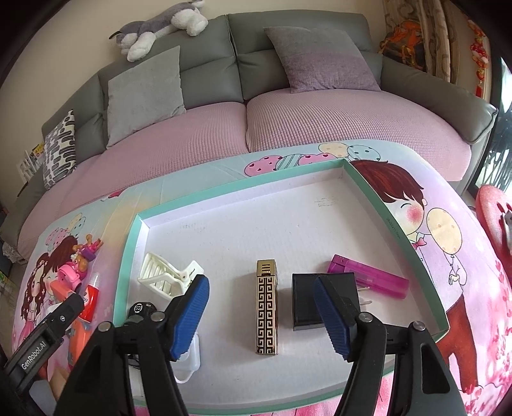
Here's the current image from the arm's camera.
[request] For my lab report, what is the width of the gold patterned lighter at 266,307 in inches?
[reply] 0.6in
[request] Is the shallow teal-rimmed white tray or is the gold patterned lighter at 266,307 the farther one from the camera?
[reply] the shallow teal-rimmed white tray
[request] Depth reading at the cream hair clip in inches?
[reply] 5.6in
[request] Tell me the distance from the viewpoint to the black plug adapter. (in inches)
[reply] 5.1in
